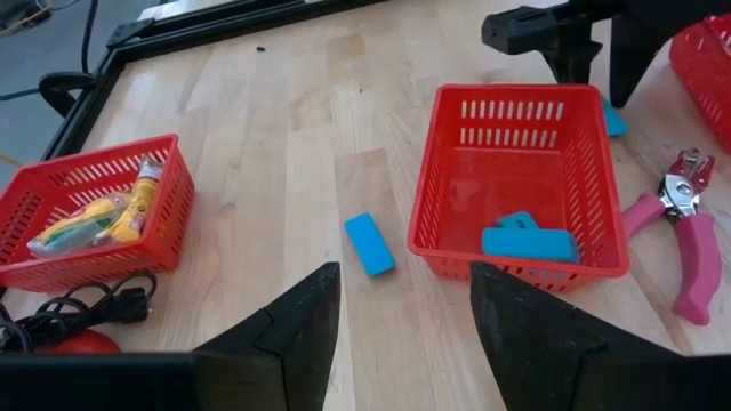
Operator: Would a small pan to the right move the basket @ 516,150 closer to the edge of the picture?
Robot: No
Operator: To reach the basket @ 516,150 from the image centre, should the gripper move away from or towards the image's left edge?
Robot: Away from
